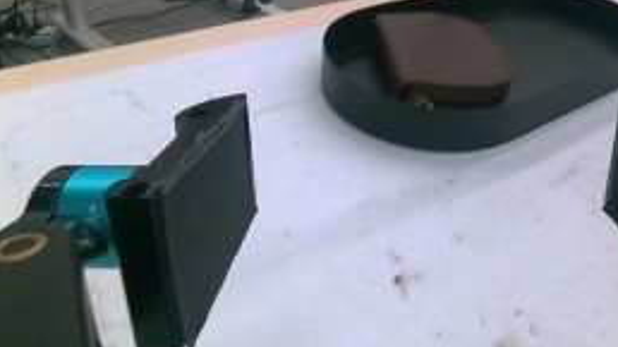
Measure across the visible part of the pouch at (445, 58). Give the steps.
Actual span ≈ 8.8 cm
Edges: (384, 58), (511, 58)
Apparent span = 511 − 384 = 127 px
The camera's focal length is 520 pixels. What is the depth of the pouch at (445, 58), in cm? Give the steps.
Distance = focal length × actual span / apparent span = 520 × 8.8 / 127 = 36.0 cm
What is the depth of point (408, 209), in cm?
26.2
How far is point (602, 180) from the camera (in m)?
0.296
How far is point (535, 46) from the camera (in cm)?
44.6
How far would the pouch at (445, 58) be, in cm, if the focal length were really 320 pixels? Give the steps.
Distance = focal length × actual span / apparent span = 320 × 8.8 / 127 = 22.2 cm
